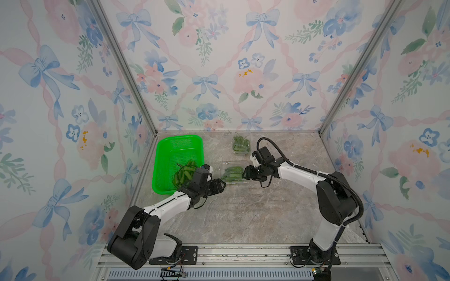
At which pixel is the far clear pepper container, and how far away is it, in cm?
(241, 145), 111.2 cm
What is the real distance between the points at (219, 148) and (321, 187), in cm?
73.7
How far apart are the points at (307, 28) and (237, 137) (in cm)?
65.7
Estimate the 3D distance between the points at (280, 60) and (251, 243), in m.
0.902
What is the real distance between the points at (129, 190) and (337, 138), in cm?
128.2
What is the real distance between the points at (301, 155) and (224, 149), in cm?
49.1
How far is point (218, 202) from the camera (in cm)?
91.3
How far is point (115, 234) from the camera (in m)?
0.439
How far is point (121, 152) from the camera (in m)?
0.897
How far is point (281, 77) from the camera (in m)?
0.967
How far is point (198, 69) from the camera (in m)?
0.937
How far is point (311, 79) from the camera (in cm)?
97.2
